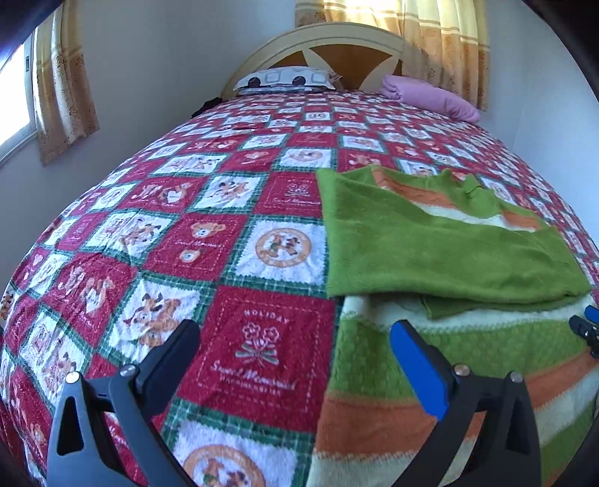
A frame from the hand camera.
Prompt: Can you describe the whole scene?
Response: A bed with a red and white patchwork-style cover fills most of the view, with a curved headboard, a pillow and a rolled purple item at the far end. A green, orange and cream knitted garment lies partly folded on the bed, and dark gripper jaws reach in from the bottom. Pale walls and yellowish patterned curtains surround the bed.

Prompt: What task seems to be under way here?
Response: A piece of clothing seems to be getting folded on a bed using grippers.

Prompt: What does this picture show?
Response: It shows a partly folded, striped knitted garment lying on a bed with a patterned cover, with dark gripper jaws in the foreground.

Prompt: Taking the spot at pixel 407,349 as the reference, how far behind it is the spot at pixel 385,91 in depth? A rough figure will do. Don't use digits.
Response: ninety-seven centimetres

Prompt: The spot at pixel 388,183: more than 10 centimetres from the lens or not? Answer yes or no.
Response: yes

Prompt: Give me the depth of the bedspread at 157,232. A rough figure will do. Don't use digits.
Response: twenty-four centimetres

